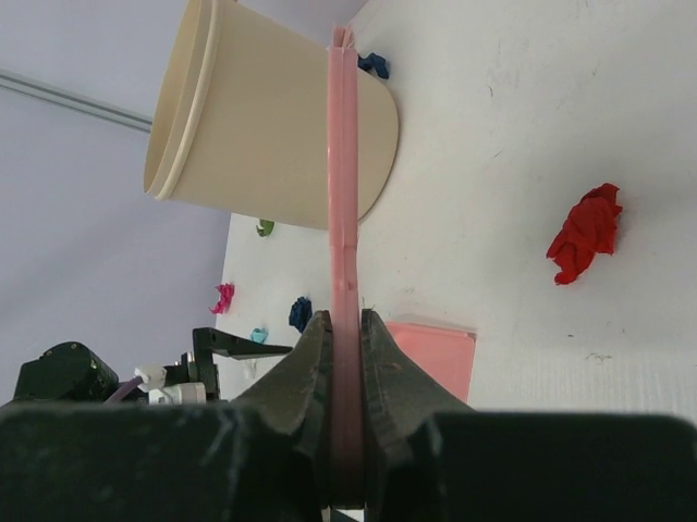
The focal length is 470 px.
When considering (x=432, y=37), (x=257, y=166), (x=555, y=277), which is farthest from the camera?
(x=432, y=37)

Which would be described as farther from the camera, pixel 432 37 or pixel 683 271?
pixel 432 37

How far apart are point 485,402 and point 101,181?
985 mm

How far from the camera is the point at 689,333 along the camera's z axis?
262 mm

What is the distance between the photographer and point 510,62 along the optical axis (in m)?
0.426

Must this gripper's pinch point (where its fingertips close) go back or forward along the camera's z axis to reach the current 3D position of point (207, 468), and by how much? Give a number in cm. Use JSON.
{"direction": "back", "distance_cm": 11.8}

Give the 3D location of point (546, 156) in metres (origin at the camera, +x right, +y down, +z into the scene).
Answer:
(0.157, -0.084, 0.371)

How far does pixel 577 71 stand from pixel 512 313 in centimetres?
19.5

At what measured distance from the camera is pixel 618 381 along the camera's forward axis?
0.290 meters

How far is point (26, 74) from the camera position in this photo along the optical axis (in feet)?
3.171

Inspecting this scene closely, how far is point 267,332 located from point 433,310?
406mm

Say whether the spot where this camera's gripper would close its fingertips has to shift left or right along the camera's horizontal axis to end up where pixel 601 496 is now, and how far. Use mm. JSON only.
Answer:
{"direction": "right", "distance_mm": 17}

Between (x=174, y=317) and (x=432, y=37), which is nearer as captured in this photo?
(x=432, y=37)

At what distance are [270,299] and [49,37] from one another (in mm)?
660

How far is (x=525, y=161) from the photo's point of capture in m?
0.389

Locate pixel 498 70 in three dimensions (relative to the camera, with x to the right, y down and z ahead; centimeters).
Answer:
(14.0, -17.9, 43.7)

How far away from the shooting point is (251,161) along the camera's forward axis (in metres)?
0.474

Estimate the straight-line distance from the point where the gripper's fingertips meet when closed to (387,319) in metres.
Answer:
0.365

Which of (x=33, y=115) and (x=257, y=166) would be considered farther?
(x=33, y=115)

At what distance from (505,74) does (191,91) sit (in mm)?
285

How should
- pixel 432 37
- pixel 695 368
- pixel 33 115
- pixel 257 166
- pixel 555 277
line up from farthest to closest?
pixel 33 115
pixel 432 37
pixel 257 166
pixel 555 277
pixel 695 368

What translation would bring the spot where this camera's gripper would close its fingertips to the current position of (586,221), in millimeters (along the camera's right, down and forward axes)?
(156, -44, 156)

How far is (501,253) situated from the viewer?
1.282 feet

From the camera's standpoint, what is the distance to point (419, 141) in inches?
20.58

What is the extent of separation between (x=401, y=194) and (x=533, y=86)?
18.3 cm

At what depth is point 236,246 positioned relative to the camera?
3.337ft

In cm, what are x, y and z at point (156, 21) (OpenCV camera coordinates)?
(-34.4, -43.1, 83.9)
